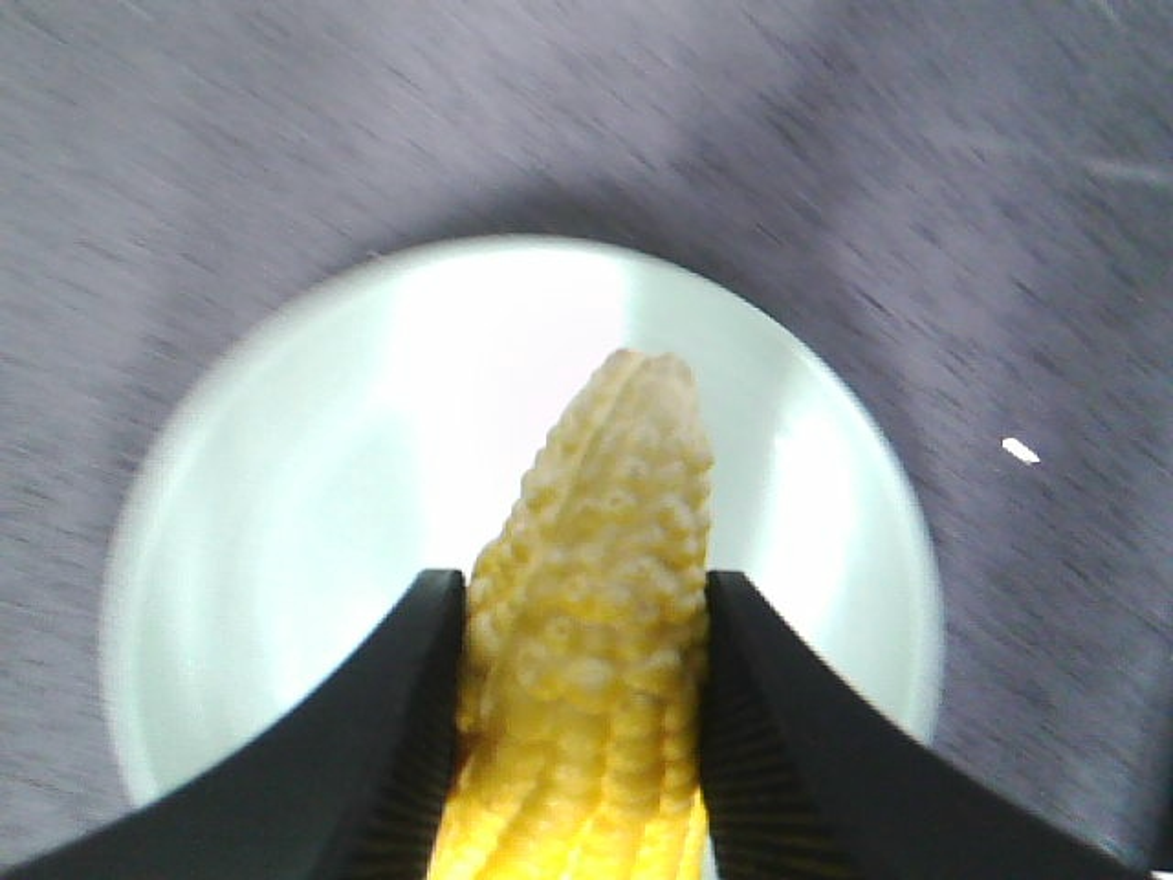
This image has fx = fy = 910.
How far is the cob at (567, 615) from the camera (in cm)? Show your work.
True size ~ 2.9 cm
Edges: (468, 614), (706, 617)
Size in pixels = sqrt((706 - 468)**2 + (617 - 614)**2) = 238 px
Distance from the camera = focal length * true size / size in pixels = 910 * 2.9 / 238 = 11.1 cm
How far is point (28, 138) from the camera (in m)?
0.245
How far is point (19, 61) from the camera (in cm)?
24.5
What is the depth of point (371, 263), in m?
0.242
